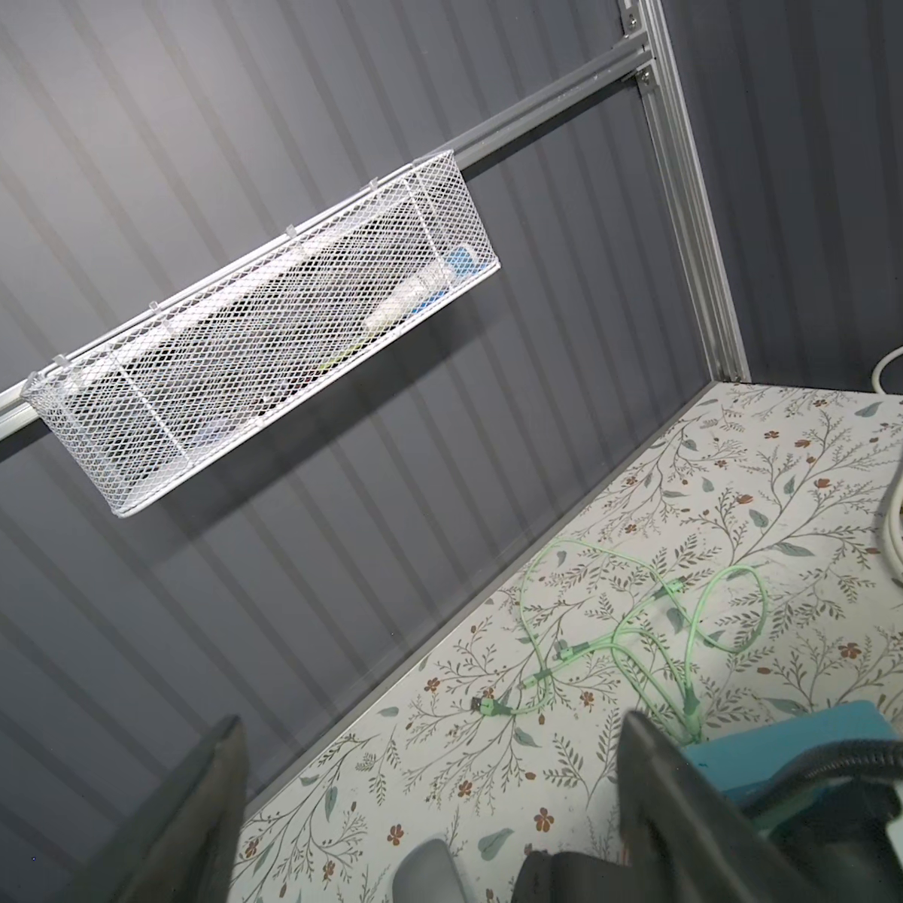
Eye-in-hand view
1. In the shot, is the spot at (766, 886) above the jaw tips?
No.
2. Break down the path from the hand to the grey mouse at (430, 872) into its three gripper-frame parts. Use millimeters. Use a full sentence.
In gripper coordinates, the offset from the fingertips to the grey mouse at (430, 872) is 2 mm to the right, 375 mm down and 155 mm forward.
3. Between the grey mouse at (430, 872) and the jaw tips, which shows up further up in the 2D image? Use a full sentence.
In the 2D image, the jaw tips appear further up.
